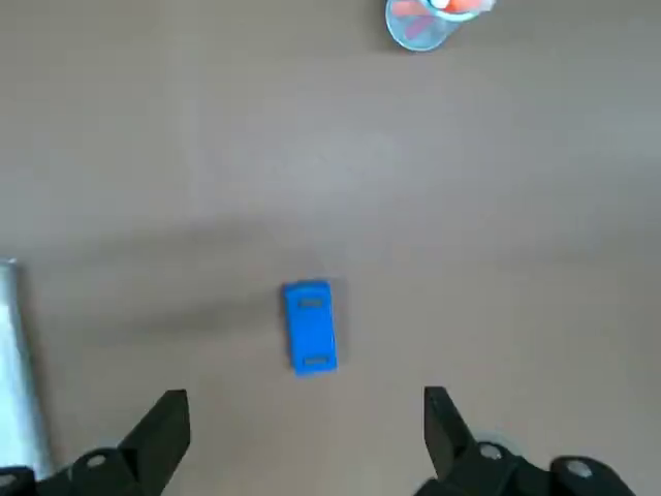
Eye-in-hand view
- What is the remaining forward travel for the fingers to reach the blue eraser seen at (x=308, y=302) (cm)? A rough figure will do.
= 31
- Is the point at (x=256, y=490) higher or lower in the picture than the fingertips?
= lower
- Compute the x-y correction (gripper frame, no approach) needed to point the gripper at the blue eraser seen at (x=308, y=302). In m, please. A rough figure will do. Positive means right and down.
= -0.02, 0.04
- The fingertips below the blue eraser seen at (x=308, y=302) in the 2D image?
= yes
